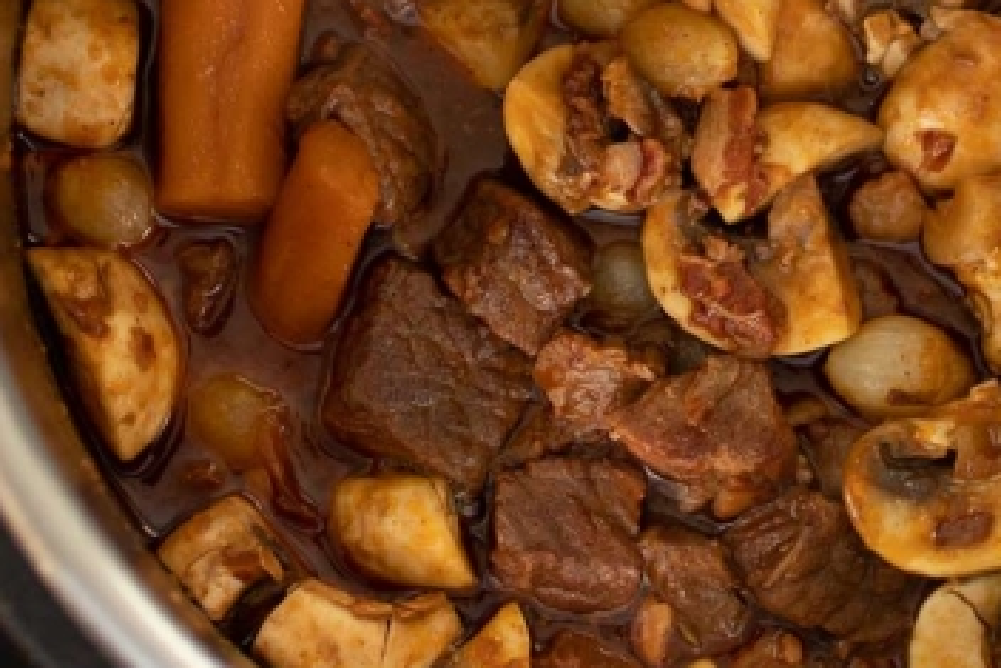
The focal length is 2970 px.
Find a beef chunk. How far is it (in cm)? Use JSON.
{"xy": [422, 379], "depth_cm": 46.6}
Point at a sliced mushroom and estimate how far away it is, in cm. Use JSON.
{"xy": [956, 490], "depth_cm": 46.5}
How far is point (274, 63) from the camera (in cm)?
46.6
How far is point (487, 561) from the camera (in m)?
0.47
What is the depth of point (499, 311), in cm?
46.6
